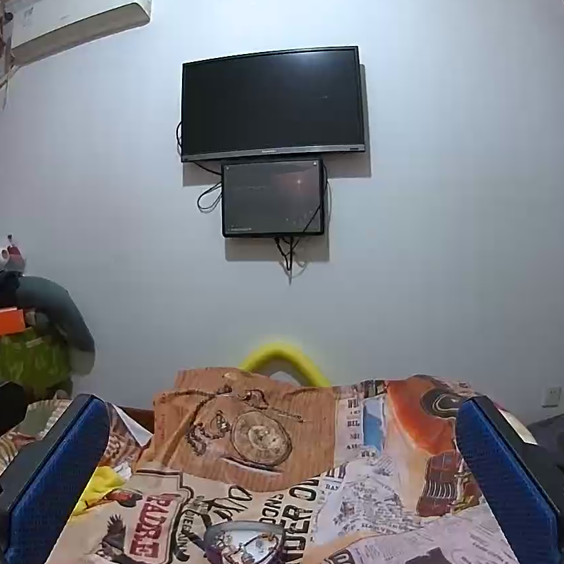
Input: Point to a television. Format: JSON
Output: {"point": [273, 103]}
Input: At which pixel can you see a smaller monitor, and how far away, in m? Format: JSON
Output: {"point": [273, 199], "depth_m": 1.54}
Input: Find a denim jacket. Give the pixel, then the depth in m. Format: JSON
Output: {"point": null, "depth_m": null}
